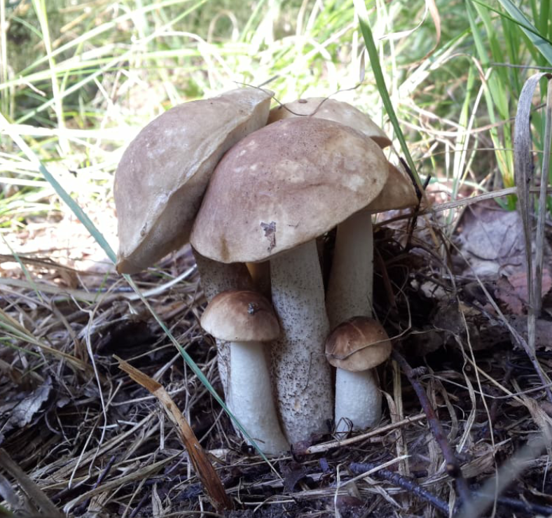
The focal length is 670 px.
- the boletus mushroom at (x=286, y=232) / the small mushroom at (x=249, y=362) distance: 7.7 centimeters
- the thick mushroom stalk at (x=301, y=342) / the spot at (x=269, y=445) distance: 4.9 centimeters
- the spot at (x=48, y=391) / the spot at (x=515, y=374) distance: 20.7 centimeters
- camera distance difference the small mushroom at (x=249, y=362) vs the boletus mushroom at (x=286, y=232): 5.4 centimeters
